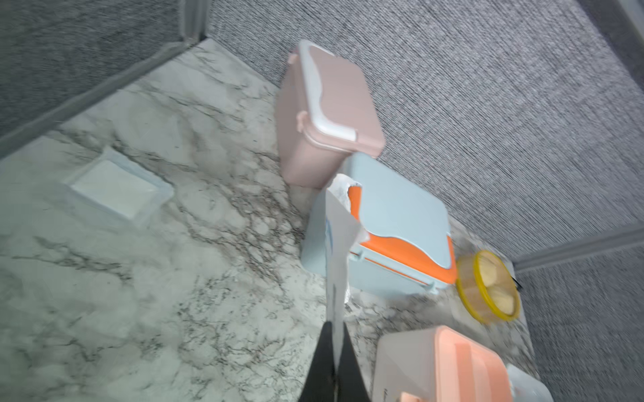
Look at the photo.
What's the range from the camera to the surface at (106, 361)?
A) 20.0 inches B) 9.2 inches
B
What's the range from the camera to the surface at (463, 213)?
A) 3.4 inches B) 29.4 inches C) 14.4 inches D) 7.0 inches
B
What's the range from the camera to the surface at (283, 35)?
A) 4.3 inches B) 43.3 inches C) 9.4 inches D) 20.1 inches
D
